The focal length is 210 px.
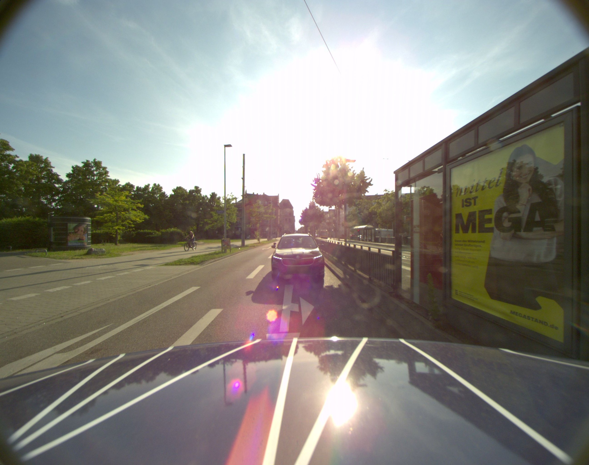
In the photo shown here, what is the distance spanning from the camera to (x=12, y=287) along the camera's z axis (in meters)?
6.09

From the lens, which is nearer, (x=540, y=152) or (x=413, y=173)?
(x=540, y=152)

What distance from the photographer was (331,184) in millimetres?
10909

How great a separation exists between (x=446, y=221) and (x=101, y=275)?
1109cm

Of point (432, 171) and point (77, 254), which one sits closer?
point (432, 171)

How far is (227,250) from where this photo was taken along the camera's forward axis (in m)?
16.6

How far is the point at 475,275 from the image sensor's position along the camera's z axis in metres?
2.29

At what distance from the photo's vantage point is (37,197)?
1100 inches

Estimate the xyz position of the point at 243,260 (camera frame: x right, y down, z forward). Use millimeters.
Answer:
(-3209, 1624, 12818)

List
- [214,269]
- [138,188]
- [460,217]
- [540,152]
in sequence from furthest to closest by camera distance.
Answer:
[138,188]
[214,269]
[460,217]
[540,152]

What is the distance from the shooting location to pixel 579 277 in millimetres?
1453

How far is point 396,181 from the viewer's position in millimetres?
4080

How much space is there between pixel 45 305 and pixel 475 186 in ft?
28.7

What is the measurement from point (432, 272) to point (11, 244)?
28.2 m

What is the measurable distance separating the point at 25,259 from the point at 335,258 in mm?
17910

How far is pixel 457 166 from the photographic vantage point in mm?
2539

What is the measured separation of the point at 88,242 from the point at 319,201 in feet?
62.0

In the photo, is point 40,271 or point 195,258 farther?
point 195,258

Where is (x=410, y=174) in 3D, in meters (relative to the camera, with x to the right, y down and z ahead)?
(2.01, -1.05, 3.62)

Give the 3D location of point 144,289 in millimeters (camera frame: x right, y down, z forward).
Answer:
(-4801, 1734, 6584)

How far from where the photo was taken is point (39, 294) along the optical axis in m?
5.62

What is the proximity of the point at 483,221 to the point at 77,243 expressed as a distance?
76.7 ft

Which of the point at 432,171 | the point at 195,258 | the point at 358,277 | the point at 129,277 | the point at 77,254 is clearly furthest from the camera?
the point at 77,254
